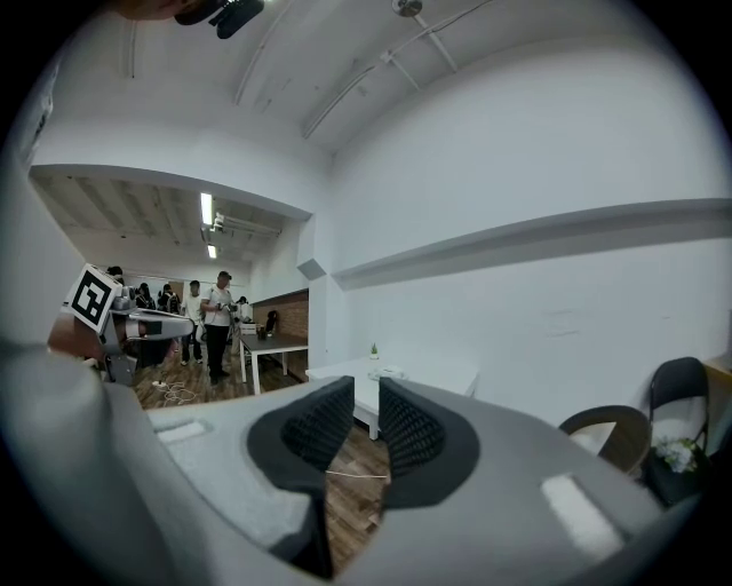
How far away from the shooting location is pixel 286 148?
1528mm

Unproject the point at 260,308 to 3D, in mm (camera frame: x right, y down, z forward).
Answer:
(-3315, 514, 4881)

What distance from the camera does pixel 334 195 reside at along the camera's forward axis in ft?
6.000

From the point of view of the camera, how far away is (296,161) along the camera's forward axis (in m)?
1.618

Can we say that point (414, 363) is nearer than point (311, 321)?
Yes

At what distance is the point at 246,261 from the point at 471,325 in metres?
7.445

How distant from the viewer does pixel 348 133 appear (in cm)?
165.9

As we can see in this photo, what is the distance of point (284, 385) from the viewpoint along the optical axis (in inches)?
92.41

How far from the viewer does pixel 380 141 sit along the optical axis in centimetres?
136.2

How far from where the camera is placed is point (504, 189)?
0.658 meters

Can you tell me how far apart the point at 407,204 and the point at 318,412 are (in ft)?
4.131

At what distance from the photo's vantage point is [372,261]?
129.5 centimetres

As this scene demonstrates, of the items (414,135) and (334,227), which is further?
(334,227)

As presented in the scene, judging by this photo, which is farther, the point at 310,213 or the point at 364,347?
the point at 310,213

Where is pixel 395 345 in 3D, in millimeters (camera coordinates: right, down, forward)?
(221, 405, 1270)

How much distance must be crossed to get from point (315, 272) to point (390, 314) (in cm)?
94.7

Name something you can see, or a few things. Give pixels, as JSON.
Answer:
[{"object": "pack", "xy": [392, 373]}]

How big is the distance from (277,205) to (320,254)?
69.3 centimetres
